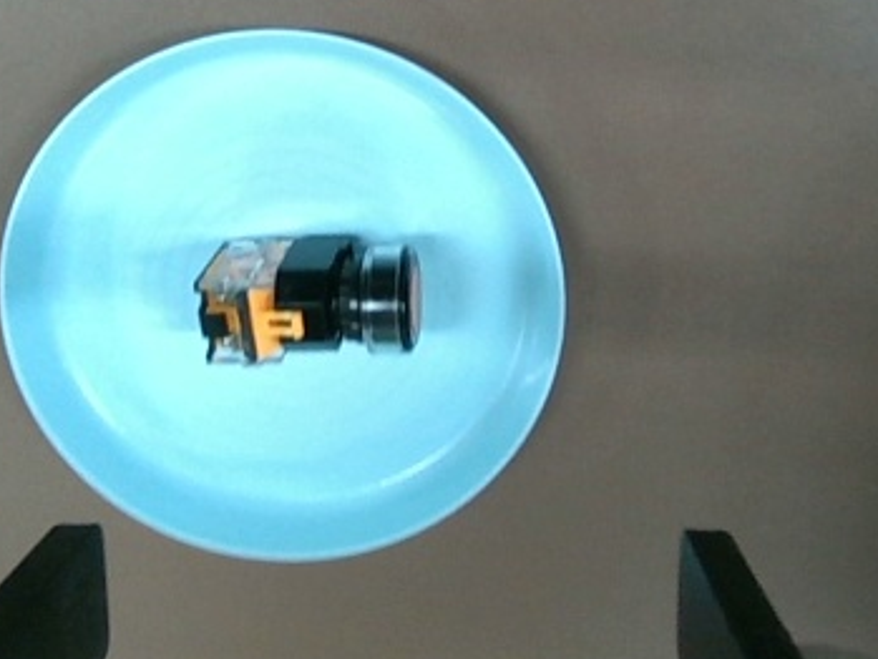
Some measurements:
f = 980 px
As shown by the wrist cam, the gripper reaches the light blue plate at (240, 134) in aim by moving up.
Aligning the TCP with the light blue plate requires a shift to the left.
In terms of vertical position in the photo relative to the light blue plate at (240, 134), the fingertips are further down.
